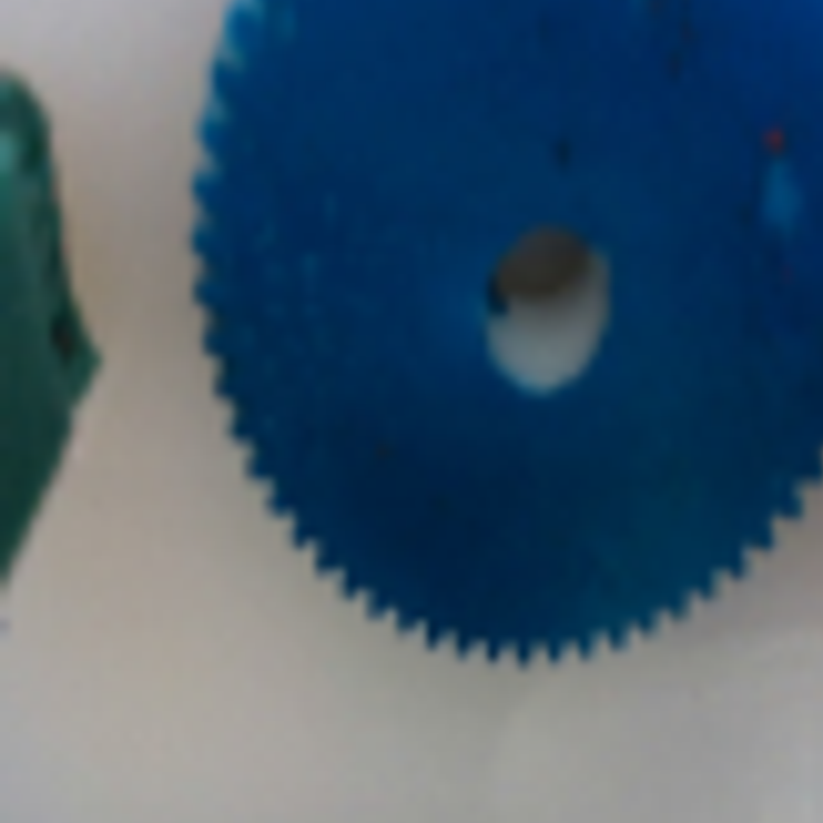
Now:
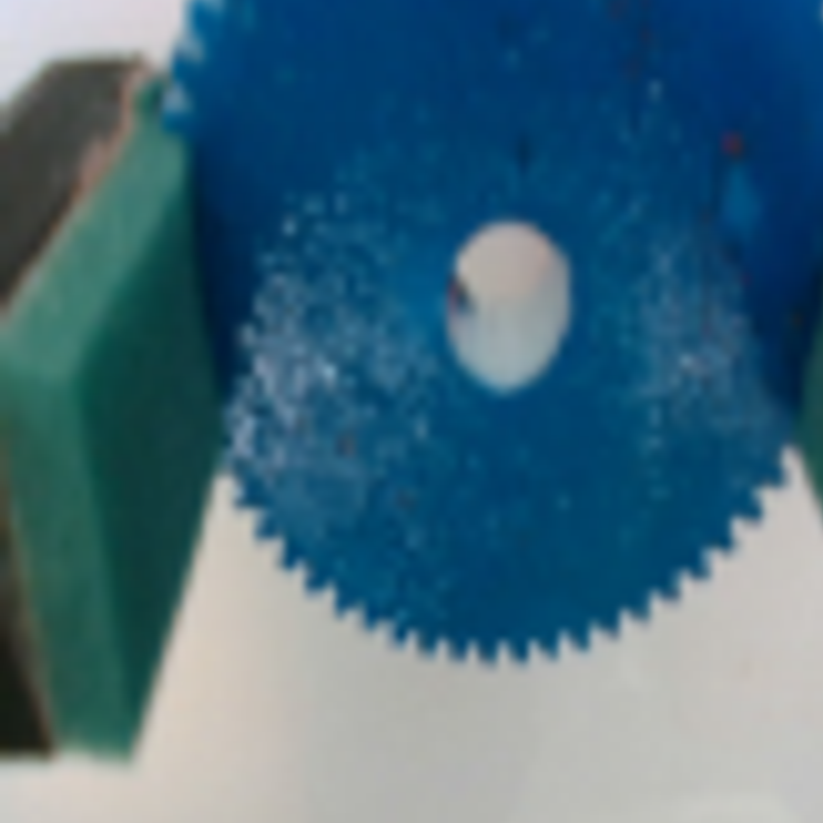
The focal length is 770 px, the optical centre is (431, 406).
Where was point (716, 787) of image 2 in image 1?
out of view
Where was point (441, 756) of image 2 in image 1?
out of view
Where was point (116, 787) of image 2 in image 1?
out of view
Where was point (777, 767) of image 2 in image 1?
out of view
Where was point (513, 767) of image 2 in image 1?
out of view
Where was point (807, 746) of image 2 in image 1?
out of view
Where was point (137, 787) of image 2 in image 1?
out of view
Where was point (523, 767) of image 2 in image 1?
out of view
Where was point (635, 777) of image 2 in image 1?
out of view
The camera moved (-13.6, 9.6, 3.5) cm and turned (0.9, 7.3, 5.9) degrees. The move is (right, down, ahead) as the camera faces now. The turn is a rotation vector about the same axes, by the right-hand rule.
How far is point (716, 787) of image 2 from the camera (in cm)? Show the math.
In image 1: out of view, so can't triangulate
Depth by eye ≈ 31.9 cm
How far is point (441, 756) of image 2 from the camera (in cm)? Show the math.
In image 1: out of view, so can't triangulate
Depth by eye ≈ 28.8 cm
